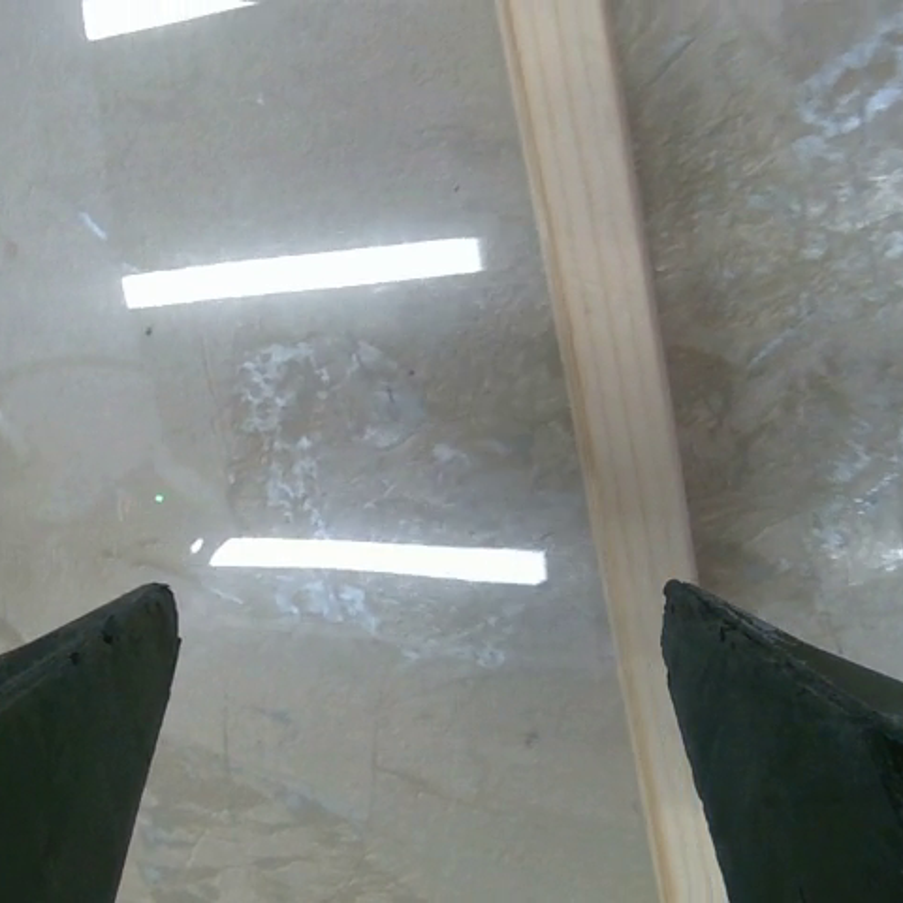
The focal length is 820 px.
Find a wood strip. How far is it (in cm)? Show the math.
Position in the image: (631, 537)
Edge pixels: (579, 455), (676, 439)
Size in pixels = √((676 − 579)² + (455 − 439)²) = 98 px
Real size ≈ 2.0 cm
Distance = focal length × real size / size in pixels = 820 × 2.0 / 98 = 16.7 cm
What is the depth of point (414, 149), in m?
0.17
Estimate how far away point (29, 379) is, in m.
0.22
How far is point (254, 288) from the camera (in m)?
0.19
